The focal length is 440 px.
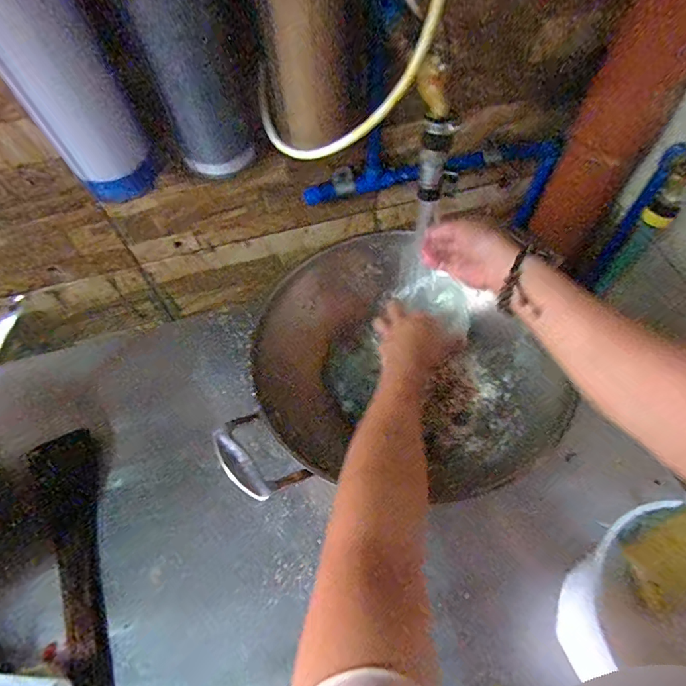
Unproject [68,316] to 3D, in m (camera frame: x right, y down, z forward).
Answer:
(-0.441, -0.042, 0.700)

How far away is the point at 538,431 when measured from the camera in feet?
1.53

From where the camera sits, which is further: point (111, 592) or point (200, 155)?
point (200, 155)

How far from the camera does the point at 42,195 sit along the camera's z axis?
0.56 meters

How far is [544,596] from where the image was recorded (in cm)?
42.1

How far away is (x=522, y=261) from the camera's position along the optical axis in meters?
0.38

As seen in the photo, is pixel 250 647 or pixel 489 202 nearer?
pixel 250 647

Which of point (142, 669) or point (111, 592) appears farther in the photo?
point (111, 592)

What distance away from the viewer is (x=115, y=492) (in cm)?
49.6

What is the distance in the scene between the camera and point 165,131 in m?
0.46

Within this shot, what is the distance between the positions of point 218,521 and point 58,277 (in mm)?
465

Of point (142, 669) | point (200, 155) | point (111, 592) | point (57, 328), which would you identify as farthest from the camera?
point (57, 328)

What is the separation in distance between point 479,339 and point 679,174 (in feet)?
0.98

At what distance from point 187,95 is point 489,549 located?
0.55 meters

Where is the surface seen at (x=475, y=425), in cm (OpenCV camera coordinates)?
(15.1, 9.5, 49.9)

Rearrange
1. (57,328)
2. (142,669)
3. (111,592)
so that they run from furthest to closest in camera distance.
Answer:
1. (57,328)
2. (111,592)
3. (142,669)

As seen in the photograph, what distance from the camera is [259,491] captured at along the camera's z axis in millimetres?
384

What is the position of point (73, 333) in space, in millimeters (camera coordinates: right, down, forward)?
(-441, -16, 712)

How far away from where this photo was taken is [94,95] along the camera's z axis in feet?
1.34

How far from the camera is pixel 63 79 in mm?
389

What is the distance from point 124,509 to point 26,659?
142 millimetres

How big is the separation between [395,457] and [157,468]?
319mm

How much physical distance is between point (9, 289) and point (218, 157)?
16.23 inches
